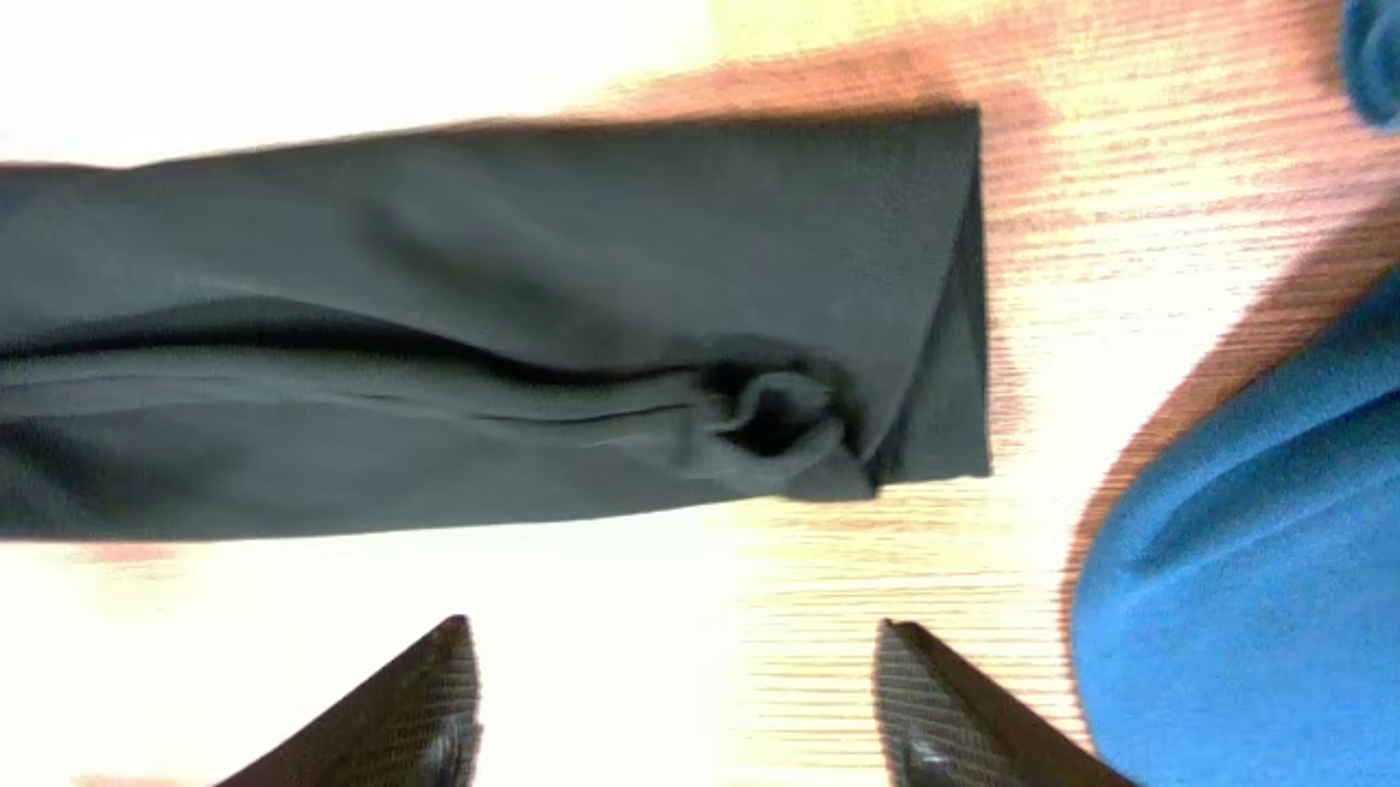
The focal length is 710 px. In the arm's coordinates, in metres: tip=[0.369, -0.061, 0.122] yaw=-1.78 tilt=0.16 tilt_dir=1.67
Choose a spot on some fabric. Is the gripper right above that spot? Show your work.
Fabric: at (508, 324)
Going straight down, the gripper lands at: (762, 315)
Error right in the image ~ -0.077 m
Error up in the image ~ -0.007 m
Image right, in the arm's axes = (cos(yaw), sin(yaw)) = (cos(-1.78), sin(-1.78)) = (-0.208, -0.978)
Image up, in the arm's axes = (-sin(yaw), cos(yaw)) = (0.978, -0.208)
Move = error right * image right + error up * image up = -0.077 * (-0.208, -0.978) + (-0.007) * (0.978, -0.208) = (0.009, 0.077) m
Goal = tip + move = (0.369, -0.061) + (0.009, 0.077) = (0.378, 0.016) m
Distance to move = sqrt(0.009**2 + 0.077**2) = 0.078 m
Lined up (within 0.02 m)? 0.078 >= 0.02, so no
